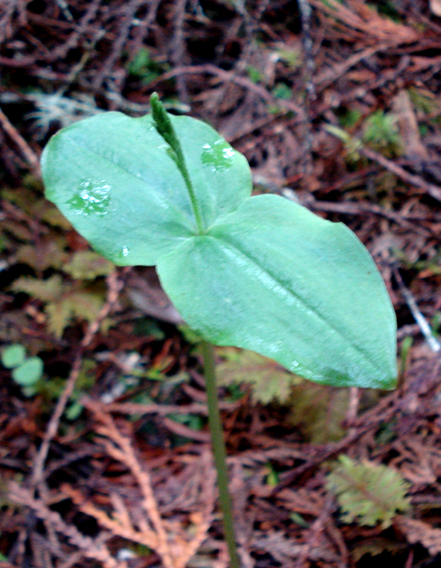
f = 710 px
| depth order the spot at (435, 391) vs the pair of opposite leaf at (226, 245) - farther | the spot at (435, 391) |
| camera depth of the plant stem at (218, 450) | 181 mm |
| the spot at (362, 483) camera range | 193 mm |
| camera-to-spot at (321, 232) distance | 158 mm |
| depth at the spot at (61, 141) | 176 mm |
